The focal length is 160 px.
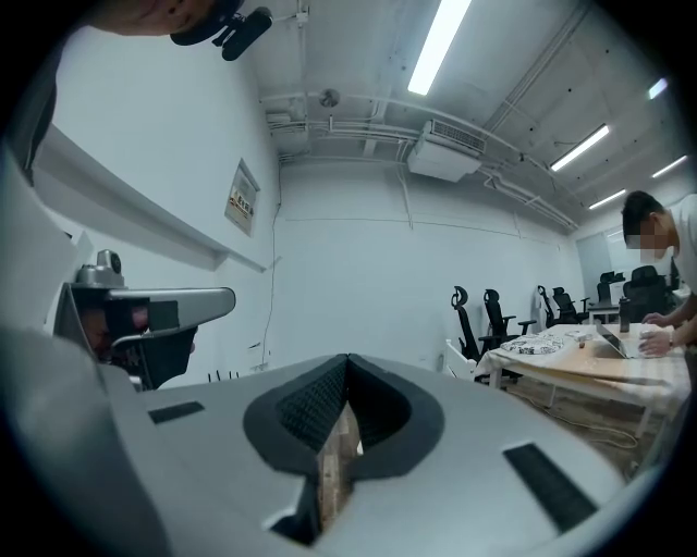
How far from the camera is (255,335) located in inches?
54.91

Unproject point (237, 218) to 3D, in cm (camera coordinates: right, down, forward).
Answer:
(-85.2, -46.4, 109.3)

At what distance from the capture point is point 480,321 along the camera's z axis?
6.015ft

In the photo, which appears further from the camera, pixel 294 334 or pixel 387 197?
pixel 387 197

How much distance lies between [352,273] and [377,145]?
187.5cm

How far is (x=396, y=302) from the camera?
1.786m

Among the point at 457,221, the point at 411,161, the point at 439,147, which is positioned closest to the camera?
the point at 439,147

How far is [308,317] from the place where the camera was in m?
1.683

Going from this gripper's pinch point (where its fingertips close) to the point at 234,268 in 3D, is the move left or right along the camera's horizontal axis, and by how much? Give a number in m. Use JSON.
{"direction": "left", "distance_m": 0.859}

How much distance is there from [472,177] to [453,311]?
235.6cm

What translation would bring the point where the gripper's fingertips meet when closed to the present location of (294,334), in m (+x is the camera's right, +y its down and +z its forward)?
(-0.560, 0.540, 1.532)

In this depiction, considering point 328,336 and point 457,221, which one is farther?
point 457,221

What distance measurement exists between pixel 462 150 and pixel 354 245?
1803 millimetres

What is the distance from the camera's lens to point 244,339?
120.1 cm

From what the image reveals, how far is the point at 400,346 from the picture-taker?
1710 mm

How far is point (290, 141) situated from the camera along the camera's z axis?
1567 mm

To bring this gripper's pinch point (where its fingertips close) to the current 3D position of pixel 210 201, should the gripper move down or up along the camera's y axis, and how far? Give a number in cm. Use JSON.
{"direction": "up", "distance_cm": 49.4}

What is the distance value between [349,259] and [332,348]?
3.216 ft

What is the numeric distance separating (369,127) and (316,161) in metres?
0.836

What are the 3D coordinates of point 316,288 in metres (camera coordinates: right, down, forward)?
(-0.344, 0.114, 1.739)

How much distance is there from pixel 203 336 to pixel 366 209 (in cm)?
202.0

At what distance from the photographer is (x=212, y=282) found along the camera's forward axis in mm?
965

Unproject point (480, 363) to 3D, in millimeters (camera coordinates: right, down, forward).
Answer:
(732, 476, 708)

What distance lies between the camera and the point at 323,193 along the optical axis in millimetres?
1917

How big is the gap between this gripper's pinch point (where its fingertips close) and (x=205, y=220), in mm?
1057

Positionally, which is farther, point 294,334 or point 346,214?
point 346,214

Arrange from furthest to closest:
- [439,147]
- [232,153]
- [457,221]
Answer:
[457,221], [439,147], [232,153]
